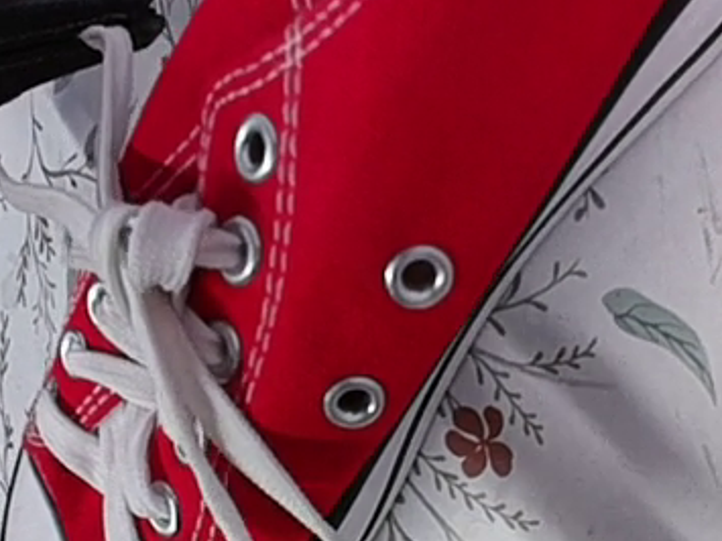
Measured from the camera, the farther of the spot at pixel (373, 21) and the spot at pixel (607, 332) is the spot at pixel (607, 332).
The distance separating the spot at pixel (649, 279) and the spot at pixel (611, 133) is roughly three centimetres.
The image puts the spot at pixel (592, 224) at a depth of eleven centimetres.
The spot at pixel (649, 279) lies at roughly eleven centimetres from the camera.
Compared with the spot at pixel (611, 133), the spot at pixel (151, 21) is farther from the lens by six centimetres.
